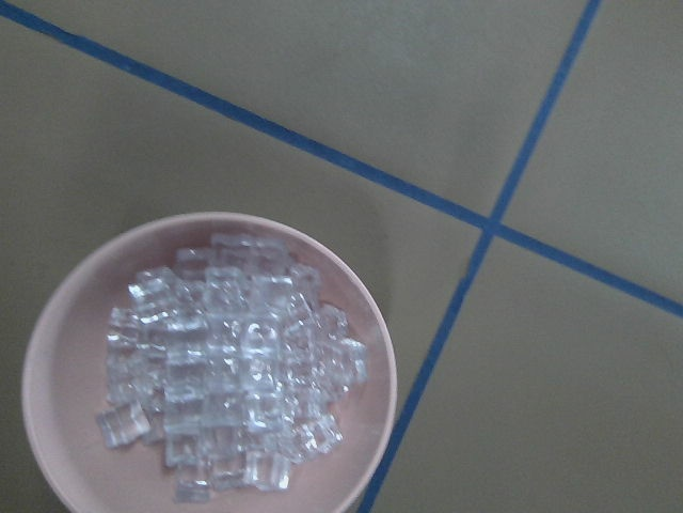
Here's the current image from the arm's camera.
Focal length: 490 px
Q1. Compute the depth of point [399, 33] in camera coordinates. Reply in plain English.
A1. About 363 mm from the camera.

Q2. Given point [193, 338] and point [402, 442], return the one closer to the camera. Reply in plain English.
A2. Point [193, 338] is the nearer one.

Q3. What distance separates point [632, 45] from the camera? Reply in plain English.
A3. Looks like 380 mm.

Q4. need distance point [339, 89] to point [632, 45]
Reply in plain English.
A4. About 230 mm, straight-line.

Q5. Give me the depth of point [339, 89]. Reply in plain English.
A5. It's roughly 362 mm from the lens.

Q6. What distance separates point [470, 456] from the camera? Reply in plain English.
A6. 392 mm from the camera.

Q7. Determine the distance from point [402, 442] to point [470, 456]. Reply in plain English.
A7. They're about 56 mm apart.

